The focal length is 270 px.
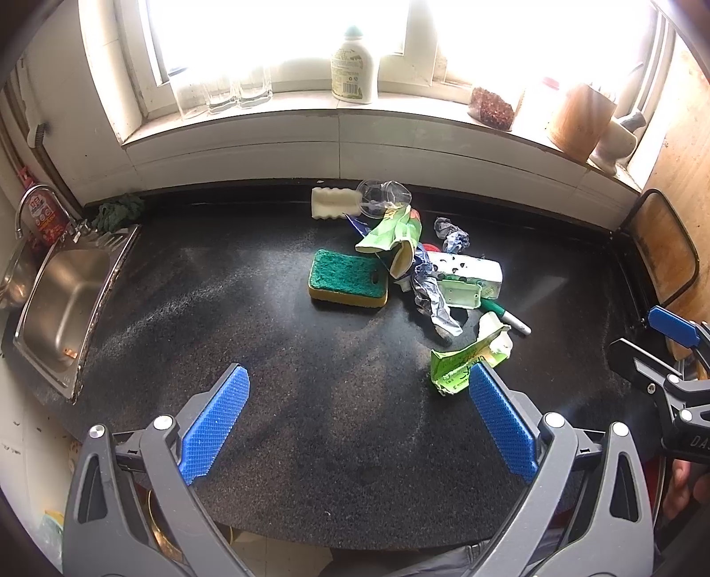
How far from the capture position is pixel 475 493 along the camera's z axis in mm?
236

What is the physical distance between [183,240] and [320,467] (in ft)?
1.422

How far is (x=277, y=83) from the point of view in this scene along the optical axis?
357 millimetres

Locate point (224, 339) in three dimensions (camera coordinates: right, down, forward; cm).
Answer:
(-17.8, 7.0, 33.4)

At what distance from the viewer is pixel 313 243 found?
0.420 metres

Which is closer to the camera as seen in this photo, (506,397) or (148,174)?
(506,397)

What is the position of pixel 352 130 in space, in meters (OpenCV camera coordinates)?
(-0.007, -0.236, 0.361)

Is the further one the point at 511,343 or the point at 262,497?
the point at 511,343

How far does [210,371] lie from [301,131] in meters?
0.370

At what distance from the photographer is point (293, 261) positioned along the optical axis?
402mm

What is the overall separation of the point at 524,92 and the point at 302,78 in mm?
354

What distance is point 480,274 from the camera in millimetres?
349

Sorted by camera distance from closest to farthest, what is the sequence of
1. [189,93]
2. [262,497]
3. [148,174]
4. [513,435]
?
[513,435] < [262,497] < [189,93] < [148,174]

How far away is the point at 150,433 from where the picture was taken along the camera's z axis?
0.057 metres

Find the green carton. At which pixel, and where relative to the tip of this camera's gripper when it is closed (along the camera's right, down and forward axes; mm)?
[465, 359], offset (132, 52, 174)

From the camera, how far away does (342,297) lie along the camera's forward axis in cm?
34.9

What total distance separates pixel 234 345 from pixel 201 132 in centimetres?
35.4

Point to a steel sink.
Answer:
[67,301]

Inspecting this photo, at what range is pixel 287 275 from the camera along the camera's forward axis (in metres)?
0.388
